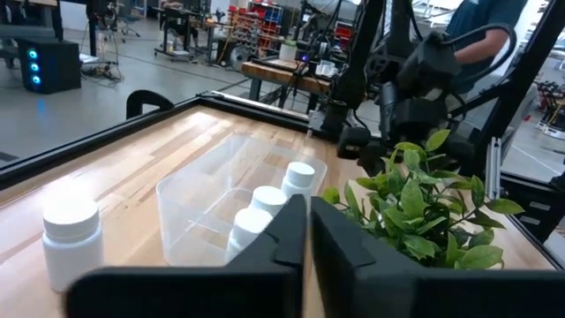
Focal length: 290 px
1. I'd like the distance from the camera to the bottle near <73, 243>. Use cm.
22.0 cm
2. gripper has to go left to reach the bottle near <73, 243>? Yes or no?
Yes
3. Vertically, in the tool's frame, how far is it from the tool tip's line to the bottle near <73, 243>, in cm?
7.9 cm down
